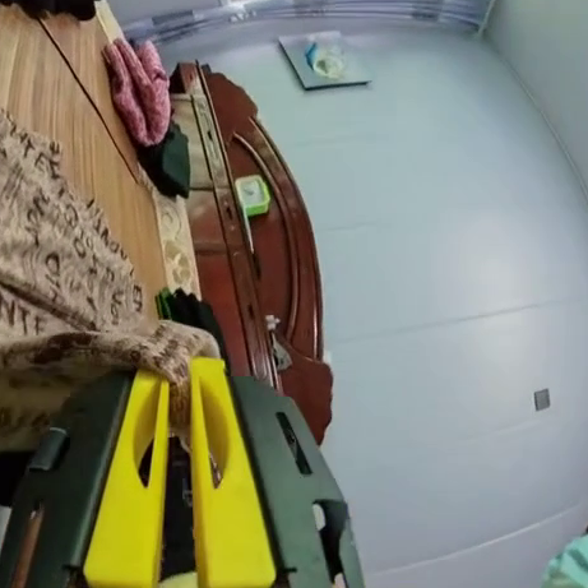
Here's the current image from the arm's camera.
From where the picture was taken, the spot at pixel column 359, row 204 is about 7.7 feet away.
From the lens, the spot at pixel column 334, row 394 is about 6.7 feet away.
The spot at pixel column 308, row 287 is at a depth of 7.0 feet.
